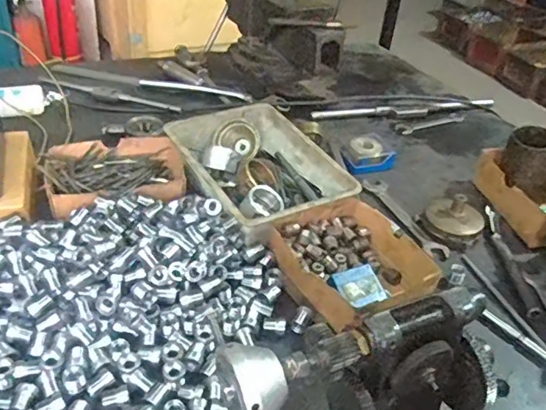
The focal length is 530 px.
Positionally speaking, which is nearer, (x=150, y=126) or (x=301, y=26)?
(x=150, y=126)

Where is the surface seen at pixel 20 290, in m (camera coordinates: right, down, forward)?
(-0.249, 0.085, 0.524)

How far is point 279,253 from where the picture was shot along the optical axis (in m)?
0.62

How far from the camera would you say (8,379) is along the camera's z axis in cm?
47.3

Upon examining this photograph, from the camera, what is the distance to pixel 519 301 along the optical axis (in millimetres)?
633

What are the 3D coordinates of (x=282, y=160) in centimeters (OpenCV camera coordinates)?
(1.4, -6.6, 79.6)

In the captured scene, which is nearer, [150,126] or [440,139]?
[150,126]

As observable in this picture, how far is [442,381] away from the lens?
412mm

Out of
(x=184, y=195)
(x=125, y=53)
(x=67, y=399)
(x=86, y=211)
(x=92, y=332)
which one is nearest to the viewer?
(x=67, y=399)

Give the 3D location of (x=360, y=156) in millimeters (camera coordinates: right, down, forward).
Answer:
(134, -75, 817)

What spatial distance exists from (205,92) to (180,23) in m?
1.42

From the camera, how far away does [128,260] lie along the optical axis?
55.5cm

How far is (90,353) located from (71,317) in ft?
0.15

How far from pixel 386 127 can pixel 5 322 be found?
68.9 cm

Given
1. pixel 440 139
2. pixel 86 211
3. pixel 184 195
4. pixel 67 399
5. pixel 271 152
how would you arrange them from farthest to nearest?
pixel 440 139 → pixel 271 152 → pixel 184 195 → pixel 86 211 → pixel 67 399

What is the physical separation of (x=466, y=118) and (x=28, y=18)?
6.314 feet

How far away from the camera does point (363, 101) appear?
0.99 m

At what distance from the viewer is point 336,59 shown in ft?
3.29

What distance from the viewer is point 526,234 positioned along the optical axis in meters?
0.72

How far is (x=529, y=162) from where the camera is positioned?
747 millimetres

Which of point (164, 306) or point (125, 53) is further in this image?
point (125, 53)

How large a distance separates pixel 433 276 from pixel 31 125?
64.0 centimetres

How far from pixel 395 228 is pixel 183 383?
1.120ft
